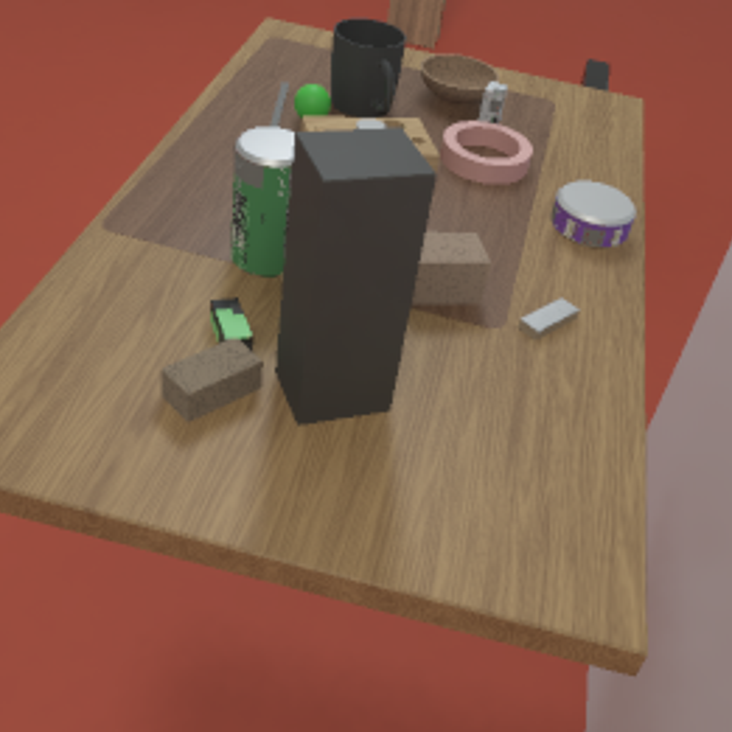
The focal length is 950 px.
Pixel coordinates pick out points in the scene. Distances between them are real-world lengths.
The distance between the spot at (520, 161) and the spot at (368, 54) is 21.4 centimetres.
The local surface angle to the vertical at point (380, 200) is 0°.
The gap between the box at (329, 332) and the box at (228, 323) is 2.6 centimetres.
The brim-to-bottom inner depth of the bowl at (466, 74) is 3.3 centimetres.
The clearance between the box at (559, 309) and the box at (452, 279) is 4.4 centimetres.
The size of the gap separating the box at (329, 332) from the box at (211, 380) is 1.6 centimetres.
